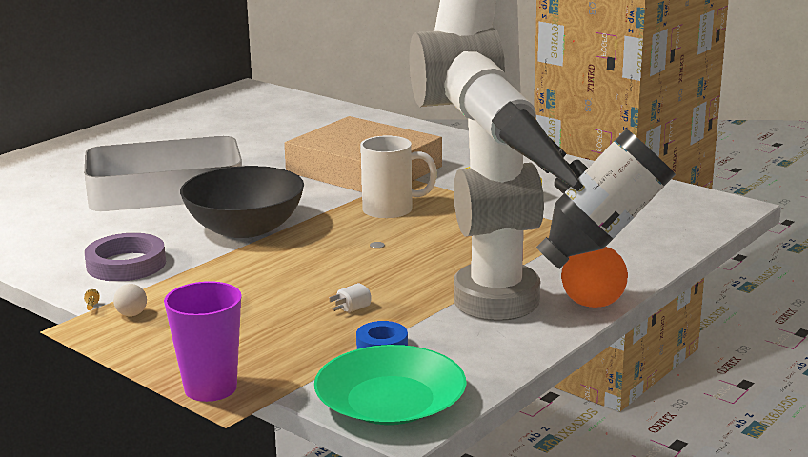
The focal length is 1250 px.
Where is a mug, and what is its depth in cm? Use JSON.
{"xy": [391, 176], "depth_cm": 177.5}
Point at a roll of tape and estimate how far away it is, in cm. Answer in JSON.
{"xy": [381, 334], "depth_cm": 145.3}
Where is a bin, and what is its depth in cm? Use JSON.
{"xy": [151, 161], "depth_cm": 197.4}
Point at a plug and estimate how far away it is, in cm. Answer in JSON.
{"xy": [352, 298], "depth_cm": 151.1}
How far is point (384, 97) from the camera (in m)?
5.231
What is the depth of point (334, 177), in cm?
191.8
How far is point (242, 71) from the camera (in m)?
2.465
